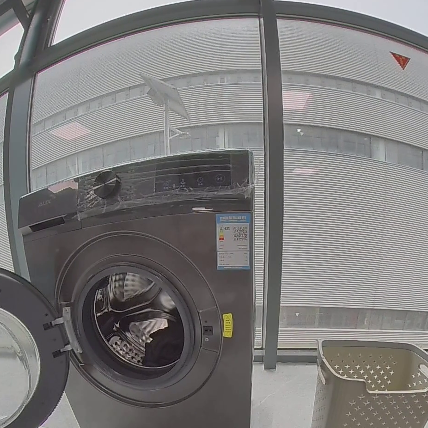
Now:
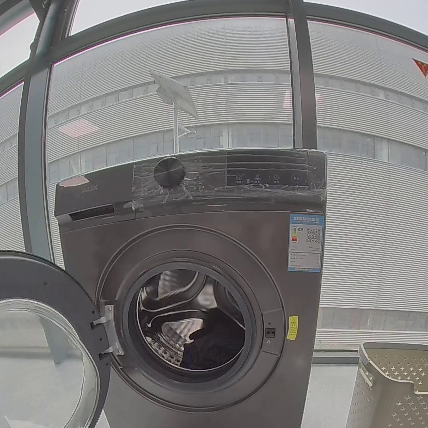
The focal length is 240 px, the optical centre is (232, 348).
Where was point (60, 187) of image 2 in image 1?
[22, 202]
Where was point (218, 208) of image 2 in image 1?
[150, 214]
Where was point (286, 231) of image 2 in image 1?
[213, 231]
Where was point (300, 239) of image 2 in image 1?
[227, 238]
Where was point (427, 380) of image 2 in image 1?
[396, 379]
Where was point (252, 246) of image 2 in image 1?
[182, 248]
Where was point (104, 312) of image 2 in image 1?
[62, 314]
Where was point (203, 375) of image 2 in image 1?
[155, 371]
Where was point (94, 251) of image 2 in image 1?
[51, 259]
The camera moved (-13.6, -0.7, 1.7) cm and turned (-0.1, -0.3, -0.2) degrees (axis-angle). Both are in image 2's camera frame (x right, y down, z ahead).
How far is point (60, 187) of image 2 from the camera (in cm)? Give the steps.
In image 1: (22, 202)
Lens distortion: too large to triangulate
Depth: about 40.5 cm
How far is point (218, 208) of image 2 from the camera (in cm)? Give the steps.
In image 1: (150, 214)
Lens distortion: too large to triangulate
Depth: about 41.1 cm
